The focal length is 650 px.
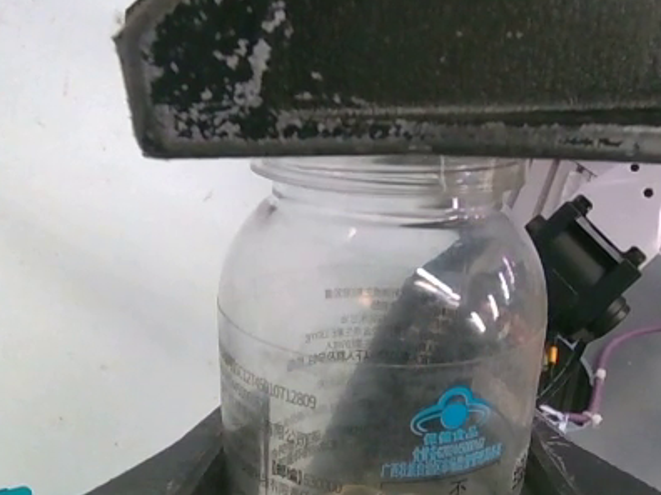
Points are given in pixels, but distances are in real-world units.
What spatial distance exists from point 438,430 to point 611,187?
36.9 centimetres

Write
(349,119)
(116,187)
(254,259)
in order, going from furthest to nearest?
(116,187) → (254,259) → (349,119)

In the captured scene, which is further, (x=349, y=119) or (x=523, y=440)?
(x=523, y=440)

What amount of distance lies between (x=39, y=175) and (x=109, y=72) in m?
0.129

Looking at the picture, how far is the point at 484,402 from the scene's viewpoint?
0.089 m

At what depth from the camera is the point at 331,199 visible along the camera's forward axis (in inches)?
3.48

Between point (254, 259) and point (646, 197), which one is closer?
point (254, 259)

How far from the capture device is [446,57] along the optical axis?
0.236 feet

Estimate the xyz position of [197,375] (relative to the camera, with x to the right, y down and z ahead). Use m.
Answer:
(-0.084, 0.083, 0.420)

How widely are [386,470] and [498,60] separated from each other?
5.5 centimetres

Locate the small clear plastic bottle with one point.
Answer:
[379,439]

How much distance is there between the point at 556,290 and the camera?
41.6 cm

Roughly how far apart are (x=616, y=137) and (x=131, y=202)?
1.477ft

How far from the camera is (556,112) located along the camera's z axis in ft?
0.246

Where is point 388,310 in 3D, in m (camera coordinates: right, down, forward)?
(0.008, 0.008, 0.085)

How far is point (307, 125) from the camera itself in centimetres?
7.1

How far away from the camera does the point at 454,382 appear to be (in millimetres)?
87

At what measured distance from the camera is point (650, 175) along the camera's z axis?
0.403m
